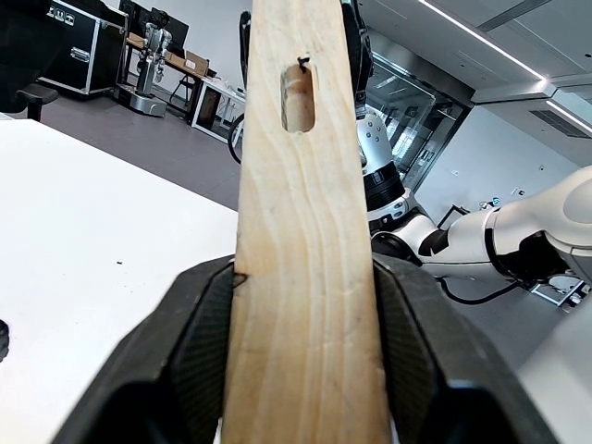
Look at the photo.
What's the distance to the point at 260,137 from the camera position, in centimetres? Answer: 9.4
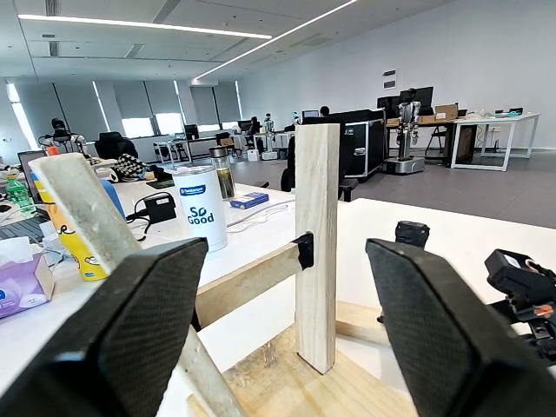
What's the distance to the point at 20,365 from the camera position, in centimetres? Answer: 31.1
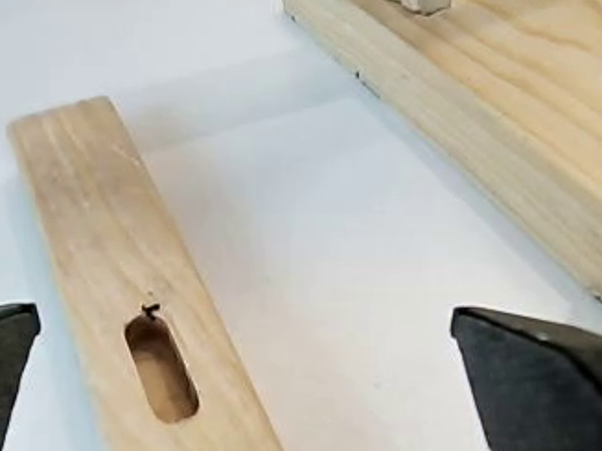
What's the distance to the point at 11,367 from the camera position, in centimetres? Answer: 8.1
